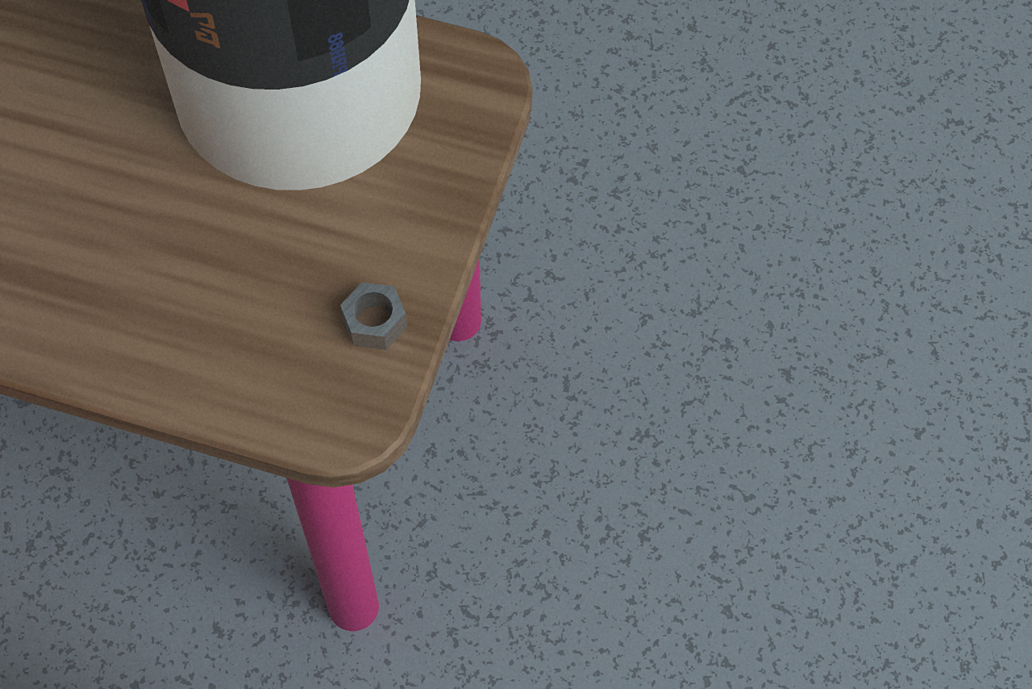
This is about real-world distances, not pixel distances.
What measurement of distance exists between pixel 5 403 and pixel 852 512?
265 mm

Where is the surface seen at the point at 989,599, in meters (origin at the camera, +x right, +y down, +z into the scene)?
(0.140, 0.076, 0.477)

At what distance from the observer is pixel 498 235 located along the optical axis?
1.747 ft

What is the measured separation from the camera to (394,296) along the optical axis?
0.36 m

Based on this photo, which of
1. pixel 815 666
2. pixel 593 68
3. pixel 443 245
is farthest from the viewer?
pixel 593 68

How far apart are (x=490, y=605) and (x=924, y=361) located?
0.16m

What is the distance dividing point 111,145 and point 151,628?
0.515 ft

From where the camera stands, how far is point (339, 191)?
1.244 feet

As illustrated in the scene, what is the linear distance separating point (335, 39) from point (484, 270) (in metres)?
0.20

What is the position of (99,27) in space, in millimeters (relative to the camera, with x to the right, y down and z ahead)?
(-104, -79, 400)

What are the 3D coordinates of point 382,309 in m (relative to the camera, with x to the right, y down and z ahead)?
(-0.030, -0.008, 0.365)

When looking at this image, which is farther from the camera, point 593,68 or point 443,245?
point 593,68

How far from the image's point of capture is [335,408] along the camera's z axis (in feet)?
1.16

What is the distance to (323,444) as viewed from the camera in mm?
350

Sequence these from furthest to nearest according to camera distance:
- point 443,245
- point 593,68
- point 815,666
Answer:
point 593,68, point 815,666, point 443,245

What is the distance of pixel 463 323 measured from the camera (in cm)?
50.4

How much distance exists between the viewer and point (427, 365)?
358 millimetres

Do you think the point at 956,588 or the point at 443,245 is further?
the point at 956,588

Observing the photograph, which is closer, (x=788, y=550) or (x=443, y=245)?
(x=443, y=245)

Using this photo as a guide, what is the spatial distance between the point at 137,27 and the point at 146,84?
0.02 meters

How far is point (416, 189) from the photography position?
379mm

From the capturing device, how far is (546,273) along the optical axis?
526 millimetres
